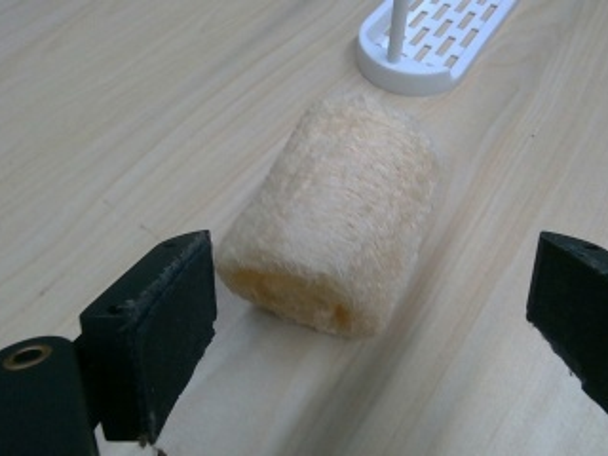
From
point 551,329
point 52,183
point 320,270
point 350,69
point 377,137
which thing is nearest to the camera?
point 551,329

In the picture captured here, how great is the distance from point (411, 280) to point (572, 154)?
115 mm

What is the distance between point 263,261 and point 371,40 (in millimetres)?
187

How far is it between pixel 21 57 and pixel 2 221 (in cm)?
12.7

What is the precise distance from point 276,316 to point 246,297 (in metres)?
0.027

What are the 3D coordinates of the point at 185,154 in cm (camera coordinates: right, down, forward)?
(-6.2, -3.8, 22.2)

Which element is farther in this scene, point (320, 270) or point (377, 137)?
point (377, 137)

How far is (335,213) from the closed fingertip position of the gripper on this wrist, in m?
0.020

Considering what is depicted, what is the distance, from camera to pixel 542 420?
144 millimetres

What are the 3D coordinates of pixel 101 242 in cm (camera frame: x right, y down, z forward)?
(-9.3, 0.7, 19.8)

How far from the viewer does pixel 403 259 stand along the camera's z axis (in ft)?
0.445

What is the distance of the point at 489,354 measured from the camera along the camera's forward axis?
6.18 inches

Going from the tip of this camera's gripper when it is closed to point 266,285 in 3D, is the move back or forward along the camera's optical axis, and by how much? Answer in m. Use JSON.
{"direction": "forward", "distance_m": 0.020}

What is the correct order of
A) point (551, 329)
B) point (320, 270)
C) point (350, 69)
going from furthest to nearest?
point (350, 69), point (320, 270), point (551, 329)

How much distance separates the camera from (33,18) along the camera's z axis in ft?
0.964

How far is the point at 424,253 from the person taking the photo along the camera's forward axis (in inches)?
7.14

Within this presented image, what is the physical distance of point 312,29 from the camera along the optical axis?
10.63 inches

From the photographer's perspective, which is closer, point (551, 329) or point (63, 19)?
point (551, 329)

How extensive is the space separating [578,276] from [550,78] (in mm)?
207

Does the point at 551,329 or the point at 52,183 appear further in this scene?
the point at 52,183

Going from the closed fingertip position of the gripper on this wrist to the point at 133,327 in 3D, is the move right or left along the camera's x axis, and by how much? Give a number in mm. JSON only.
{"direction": "left", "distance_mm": 45}

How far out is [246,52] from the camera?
0.859 ft

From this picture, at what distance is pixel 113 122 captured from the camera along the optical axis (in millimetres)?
238

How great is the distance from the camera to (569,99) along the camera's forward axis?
0.223m

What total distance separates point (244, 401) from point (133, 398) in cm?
9.8

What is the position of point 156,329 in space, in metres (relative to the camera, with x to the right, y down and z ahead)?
(-0.025, 0.017, 0.072)

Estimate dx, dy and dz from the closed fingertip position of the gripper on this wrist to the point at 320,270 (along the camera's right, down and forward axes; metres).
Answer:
(-0.014, 0.004, 0.003)
